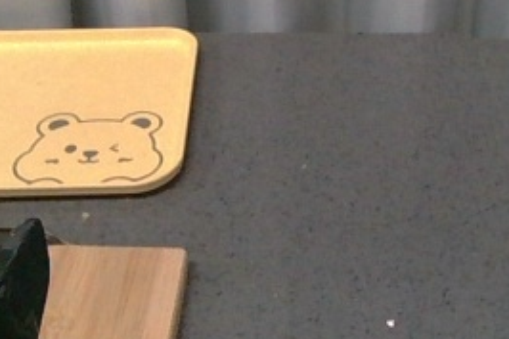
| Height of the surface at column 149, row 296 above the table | 0.022 metres |
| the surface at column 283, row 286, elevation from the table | 0.000 metres |
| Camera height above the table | 0.333 metres |
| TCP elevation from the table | 0.264 metres |
